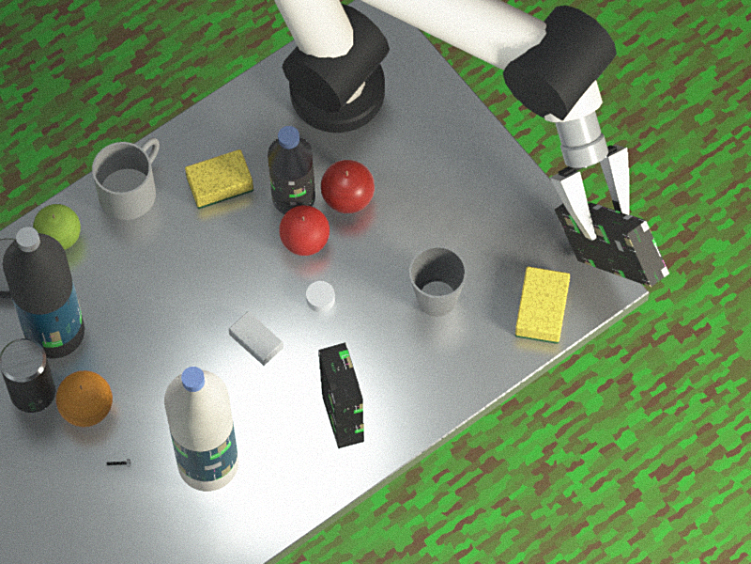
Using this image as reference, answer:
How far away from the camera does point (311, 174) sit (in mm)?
3912

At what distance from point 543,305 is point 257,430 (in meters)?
0.448

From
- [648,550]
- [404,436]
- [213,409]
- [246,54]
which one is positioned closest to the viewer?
[213,409]

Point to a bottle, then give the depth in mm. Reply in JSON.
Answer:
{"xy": [43, 292], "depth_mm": 3701}

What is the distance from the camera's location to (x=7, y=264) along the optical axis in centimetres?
369.0

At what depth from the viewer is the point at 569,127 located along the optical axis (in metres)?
3.757

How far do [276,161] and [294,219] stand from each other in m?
0.100

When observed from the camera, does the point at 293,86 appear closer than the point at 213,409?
No

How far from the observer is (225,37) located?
16.874ft

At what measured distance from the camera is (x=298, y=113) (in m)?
4.055

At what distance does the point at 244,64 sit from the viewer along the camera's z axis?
5118 mm

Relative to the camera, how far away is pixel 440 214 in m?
3.993

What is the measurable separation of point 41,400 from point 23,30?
1.482 m

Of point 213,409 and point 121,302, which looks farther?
point 121,302

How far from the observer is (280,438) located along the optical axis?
3846 millimetres

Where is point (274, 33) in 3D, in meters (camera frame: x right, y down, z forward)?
(-0.192, -0.472, 5.146)

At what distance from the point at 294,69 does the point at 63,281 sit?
0.501 metres

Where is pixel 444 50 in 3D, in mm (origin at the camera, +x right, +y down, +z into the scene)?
(131, -439, 5126)
